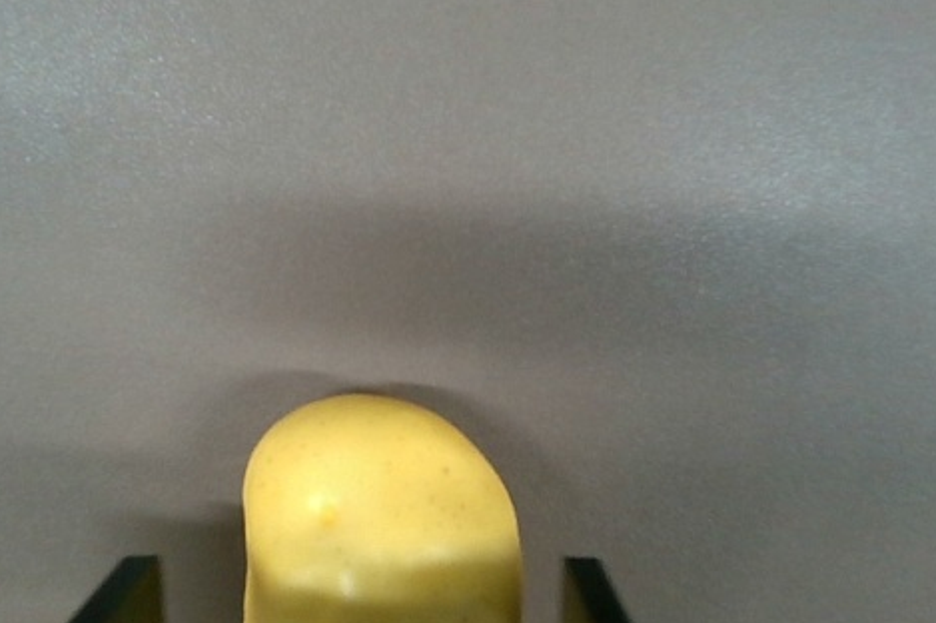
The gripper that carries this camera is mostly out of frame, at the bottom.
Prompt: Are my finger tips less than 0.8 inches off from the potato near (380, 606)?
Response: No.

